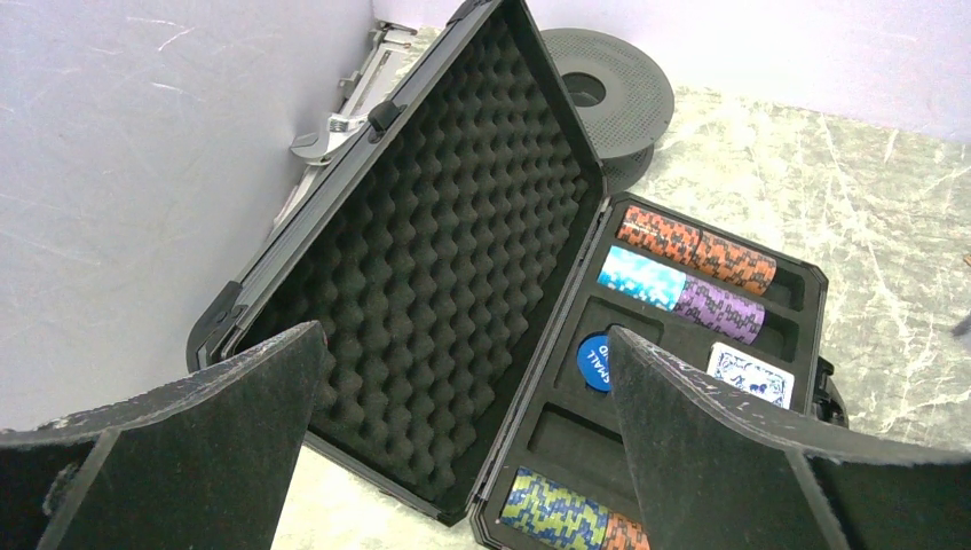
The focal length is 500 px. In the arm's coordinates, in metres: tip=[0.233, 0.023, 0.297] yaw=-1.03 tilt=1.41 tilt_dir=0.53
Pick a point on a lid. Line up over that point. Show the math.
Lid: pixel (423, 254)
Spot straight below the gripper: (452, 467)
Error right in the image ≈ -0.026 m
Error up in the image ≈ 0.120 m
Image right, in the arm's axes = (cos(yaw), sin(yaw)) = (cos(-1.03), sin(-1.03)) = (0.515, -0.857)
Image up, in the arm's axes = (-sin(yaw), cos(yaw)) = (0.857, 0.515)
Move = error right × image right + error up × image up = -0.026 × (0.515, -0.857) + 0.120 × (0.857, 0.515) = (0.089, 0.084) m
New position = tip + move = (0.233, 0.023) + (0.089, 0.084) = (0.322, 0.107) m
Length of the move = √(0.089² + 0.084²) = 0.122 m
Lined up already (within 0.02 m)? 0.122 ≥ 0.02, so no
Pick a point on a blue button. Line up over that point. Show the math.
Blue button: pixel (591, 354)
Spot straight below the gripper: (452, 467)
Error right in the image ≈ 0.113 m
Error up in the image ≈ 0.094 m
Image right, in the arm's axes = (cos(yaw), sin(yaw)) = (cos(-1.03), sin(-1.03)) = (0.515, -0.857)
Image up, in the arm's axes = (-sin(yaw), cos(yaw)) = (0.857, 0.515)
Move = error right × image right + error up × image up = 0.113 × (0.515, -0.857) + 0.094 × (0.857, 0.515) = (0.139, -0.048) m
New position = tip + move = (0.233, 0.023) + (0.139, -0.048) = (0.372, -0.025) m
Length of the move = √(0.139² + (-0.048)²) = 0.147 m
Lined up already (within 0.02 m)? 0.147 ≥ 0.02, so no
